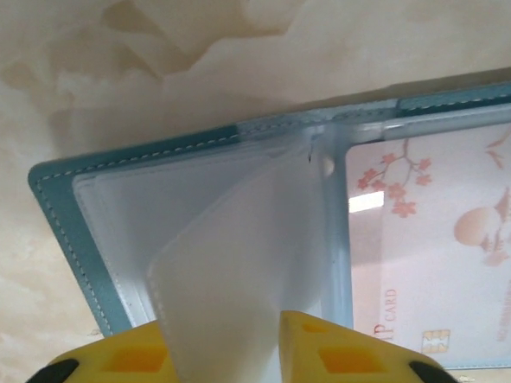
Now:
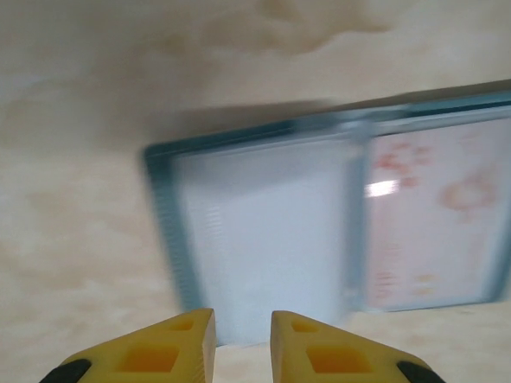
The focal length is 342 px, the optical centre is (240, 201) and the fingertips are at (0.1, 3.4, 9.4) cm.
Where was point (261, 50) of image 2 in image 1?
[122, 73]
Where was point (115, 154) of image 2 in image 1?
out of view
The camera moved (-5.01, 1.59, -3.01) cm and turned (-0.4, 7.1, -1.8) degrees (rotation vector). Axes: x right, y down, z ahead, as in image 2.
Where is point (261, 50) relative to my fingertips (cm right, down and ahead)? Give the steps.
In image 1: (122, 73)
Lens distortion: small
With the camera's turn undone = (122, 73) rotated by (0.4, -7.1, 1.8) degrees = (76, 59)
Shift in x = 76 - 261 = -185 px
Pixels from centre = 76 - 240 = -164 px
Depth = (focal length × move right - pixels from centre × move ahead) / shift = (342 × (-5.01) - (-164) × (-3.01)) / (-185) = (-1713.42 - 493.64) / (-185) = -2207.06 / (-185) = 11.9 cm
Right of the camera = (x - centre x) × depth / focal length = (261 - 240) × 11.9 / 342 = 0.7 cm
Down from the camera = (y - centre y) × depth / focal length = (50 - 201) × 11.9 / 342 = -5.3 cm
Offset = (right, down, depth) - fingertips = (0.7, -5.3, 11.9) - (0.1, 3.4, 9.4) = (0.6, -8.7, 2.5) cm
Would the fingertips close on that exact spot? no
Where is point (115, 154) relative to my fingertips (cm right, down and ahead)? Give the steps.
In image 1: out of view, so can't triangulate
Estimated depth ≈ 13.6 cm
Right of the camera = (x - centre x) × depth / focal length = (115 - 240) × 13.6 / 342 = -5.0 cm
Down from the camera = (y - centre y) × depth / focal length = (154 - 201) × 13.6 / 342 = -1.9 cm
Offset = (right, down, depth) - fingertips = (-5.0, -1.9, 13.6) - (0.1, 3.4, 9.4) = (-5.1, -5.3, 4.2) cm
Would the fingertips close on that exact spot? no
